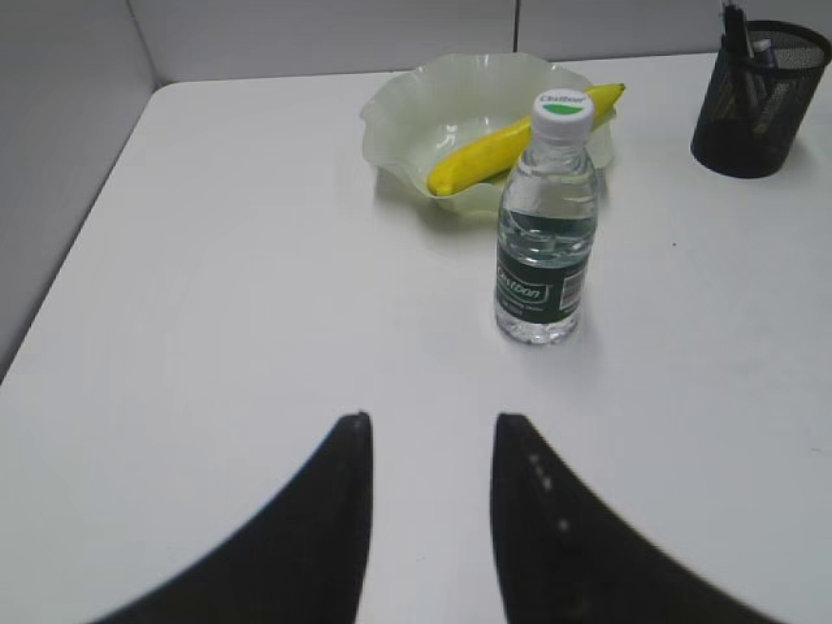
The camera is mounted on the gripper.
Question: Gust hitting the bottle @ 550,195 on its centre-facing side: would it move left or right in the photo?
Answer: Right.

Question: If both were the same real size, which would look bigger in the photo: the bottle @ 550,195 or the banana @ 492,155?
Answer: The bottle.

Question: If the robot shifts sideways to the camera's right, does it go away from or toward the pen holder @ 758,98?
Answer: Toward.

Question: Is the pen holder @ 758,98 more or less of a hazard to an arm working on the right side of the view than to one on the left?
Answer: More.

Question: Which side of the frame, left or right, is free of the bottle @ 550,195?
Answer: Left.

